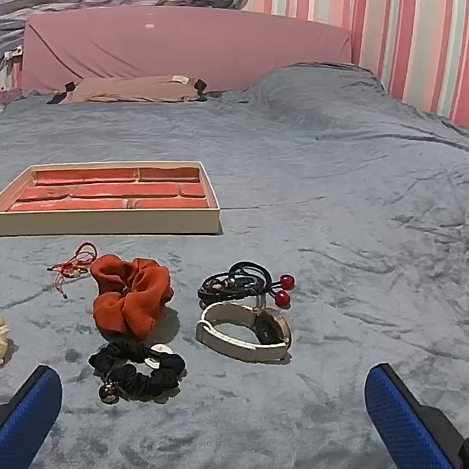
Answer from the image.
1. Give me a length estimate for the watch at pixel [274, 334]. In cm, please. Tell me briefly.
Approximately 8.1 cm.
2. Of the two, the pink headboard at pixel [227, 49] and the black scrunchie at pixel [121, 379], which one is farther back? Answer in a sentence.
That's the pink headboard.
